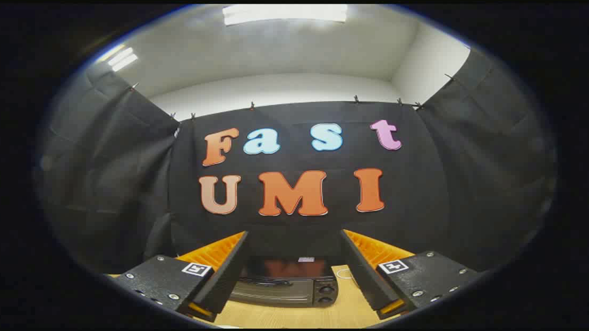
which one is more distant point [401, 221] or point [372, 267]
Point [401, 221] is deeper.
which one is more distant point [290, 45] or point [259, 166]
Point [290, 45] is deeper.
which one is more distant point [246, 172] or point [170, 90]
Point [170, 90] is deeper.
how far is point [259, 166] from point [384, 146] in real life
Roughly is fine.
I get 0.73 m.
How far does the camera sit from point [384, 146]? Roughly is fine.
Maybe 0.91 m.
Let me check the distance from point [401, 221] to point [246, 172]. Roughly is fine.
I get 0.91 m.
